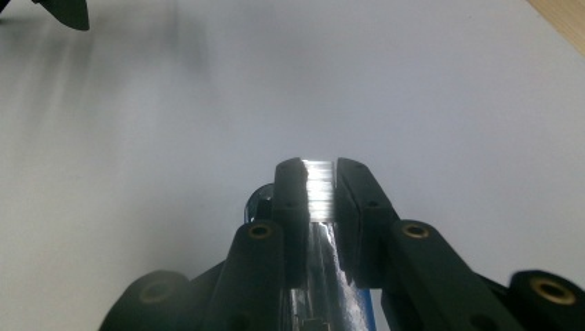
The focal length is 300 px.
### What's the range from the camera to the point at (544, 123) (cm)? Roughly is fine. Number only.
19

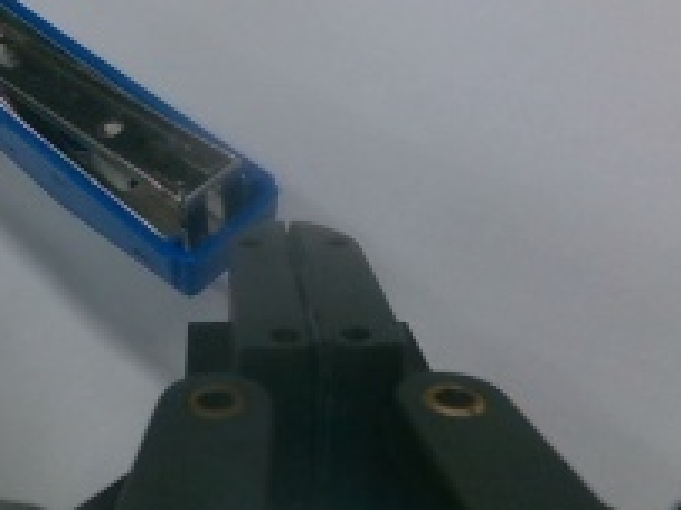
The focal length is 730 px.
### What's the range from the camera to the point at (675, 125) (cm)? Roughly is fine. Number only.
20

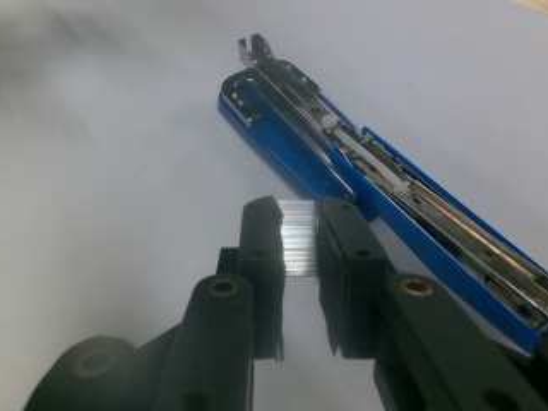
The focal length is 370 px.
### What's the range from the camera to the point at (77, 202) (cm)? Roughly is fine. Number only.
21

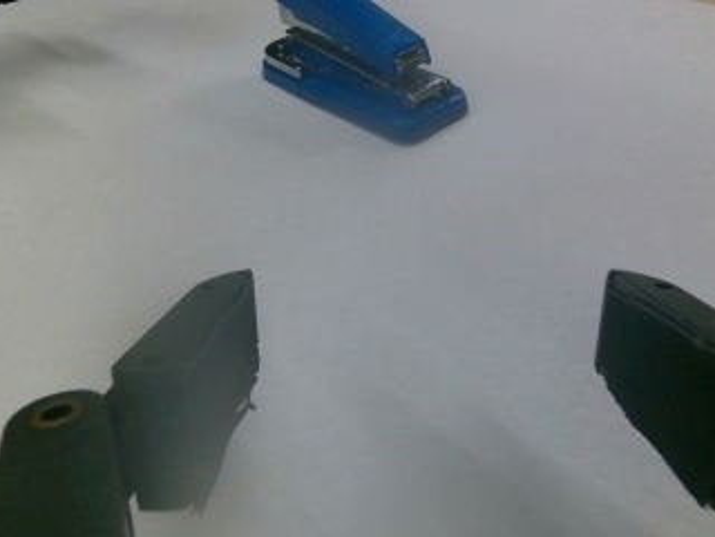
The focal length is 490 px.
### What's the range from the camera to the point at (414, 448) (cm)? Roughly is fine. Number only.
13

